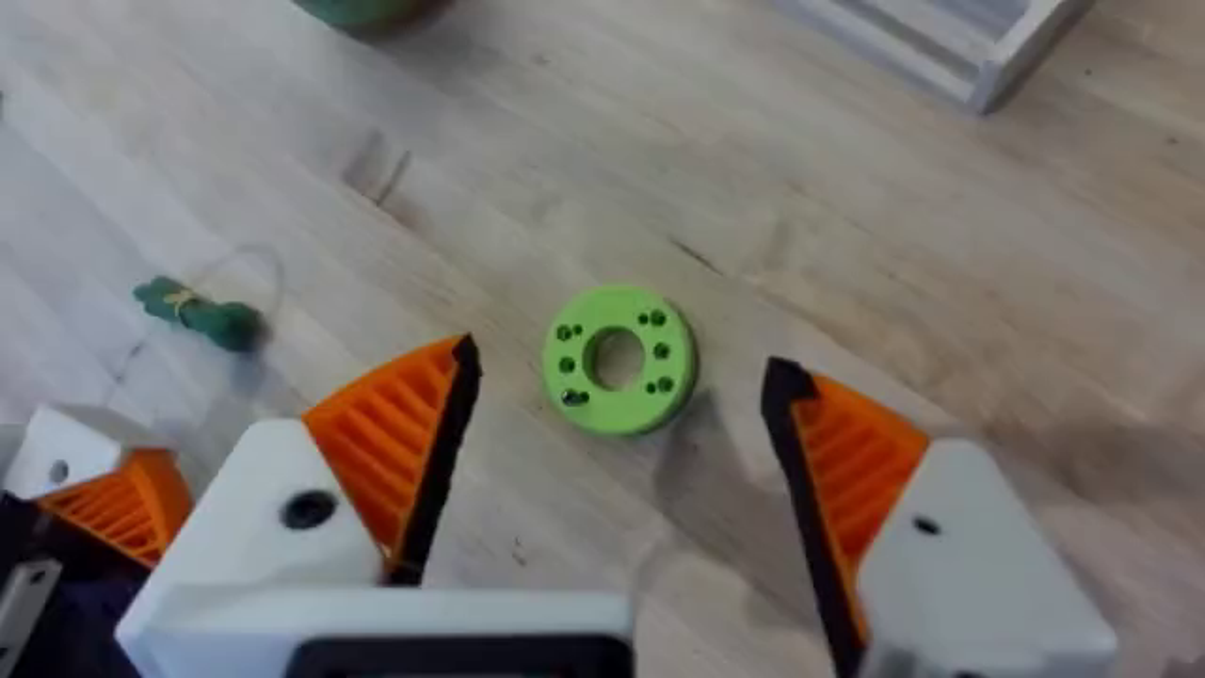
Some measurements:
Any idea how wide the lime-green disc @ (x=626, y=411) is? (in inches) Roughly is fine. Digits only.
4

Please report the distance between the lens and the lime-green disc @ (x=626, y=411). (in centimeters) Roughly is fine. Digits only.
39

